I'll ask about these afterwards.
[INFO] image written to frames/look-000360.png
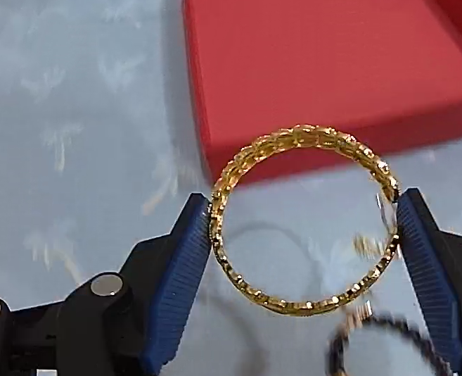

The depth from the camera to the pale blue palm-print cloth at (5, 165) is 30.8 cm.
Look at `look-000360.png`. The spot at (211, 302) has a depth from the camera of 23.6 cm.
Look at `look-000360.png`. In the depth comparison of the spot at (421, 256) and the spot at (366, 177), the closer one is the spot at (421, 256).
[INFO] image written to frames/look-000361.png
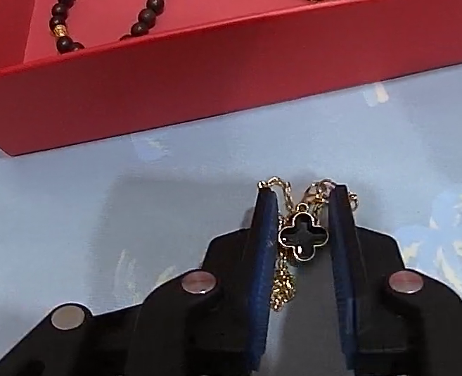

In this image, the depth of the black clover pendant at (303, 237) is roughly 12.9 cm.
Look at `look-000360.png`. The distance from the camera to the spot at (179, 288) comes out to 9.9 cm.
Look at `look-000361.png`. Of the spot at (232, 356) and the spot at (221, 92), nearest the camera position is the spot at (232, 356).
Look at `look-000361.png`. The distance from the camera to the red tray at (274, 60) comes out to 12.9 cm.
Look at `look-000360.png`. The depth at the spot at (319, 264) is 24.3 cm.
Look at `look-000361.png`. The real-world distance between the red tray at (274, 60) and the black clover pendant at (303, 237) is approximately 5.5 cm.
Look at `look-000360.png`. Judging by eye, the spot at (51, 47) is 38.2 cm from the camera.
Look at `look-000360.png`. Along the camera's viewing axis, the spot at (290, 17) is 36.5 cm out.
